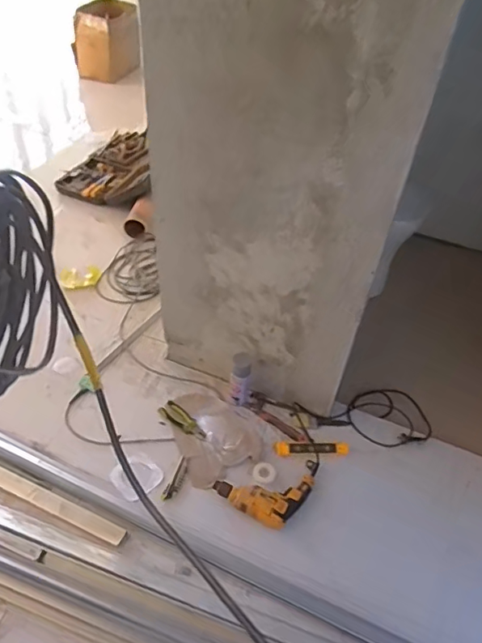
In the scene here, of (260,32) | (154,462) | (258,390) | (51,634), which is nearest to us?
(260,32)

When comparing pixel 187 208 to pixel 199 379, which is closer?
pixel 187 208

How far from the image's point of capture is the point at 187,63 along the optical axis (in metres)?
1.182

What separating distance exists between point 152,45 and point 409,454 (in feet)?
4.577

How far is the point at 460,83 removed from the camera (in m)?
2.123

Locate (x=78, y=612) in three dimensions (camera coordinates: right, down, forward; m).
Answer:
(-0.408, 0.727, 1.291)

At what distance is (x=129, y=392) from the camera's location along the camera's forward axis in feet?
5.821

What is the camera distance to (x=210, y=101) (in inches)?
47.96

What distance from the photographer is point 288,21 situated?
1032mm

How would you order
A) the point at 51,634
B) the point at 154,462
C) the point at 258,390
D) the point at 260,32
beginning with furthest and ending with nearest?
the point at 258,390 > the point at 154,462 > the point at 51,634 > the point at 260,32

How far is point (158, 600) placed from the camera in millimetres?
1307

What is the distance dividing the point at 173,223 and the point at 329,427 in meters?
0.831

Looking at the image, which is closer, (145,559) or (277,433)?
(145,559)

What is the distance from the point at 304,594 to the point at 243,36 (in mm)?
1328

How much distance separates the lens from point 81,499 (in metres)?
1.454

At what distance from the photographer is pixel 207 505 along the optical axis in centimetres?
145.8

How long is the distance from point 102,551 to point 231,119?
114.7 centimetres

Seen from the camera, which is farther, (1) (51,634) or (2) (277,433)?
(2) (277,433)

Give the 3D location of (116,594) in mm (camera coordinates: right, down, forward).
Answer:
(-319, 696, 1315)

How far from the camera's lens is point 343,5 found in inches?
38.49

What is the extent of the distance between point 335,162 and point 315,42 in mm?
247

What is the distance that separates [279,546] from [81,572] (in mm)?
522

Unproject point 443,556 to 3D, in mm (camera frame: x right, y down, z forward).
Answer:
(495, 574, 1262)
